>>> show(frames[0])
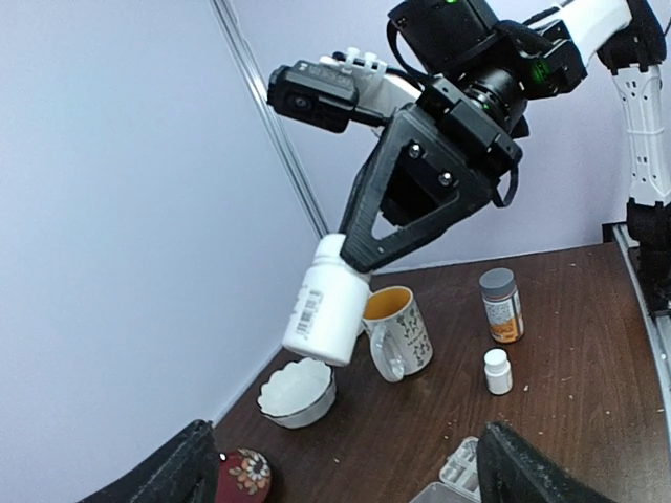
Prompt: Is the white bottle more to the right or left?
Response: right

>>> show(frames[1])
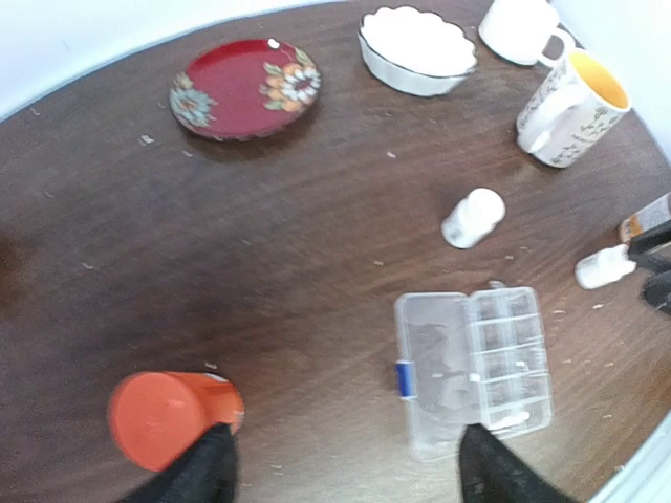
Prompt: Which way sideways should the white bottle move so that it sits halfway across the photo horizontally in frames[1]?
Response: left

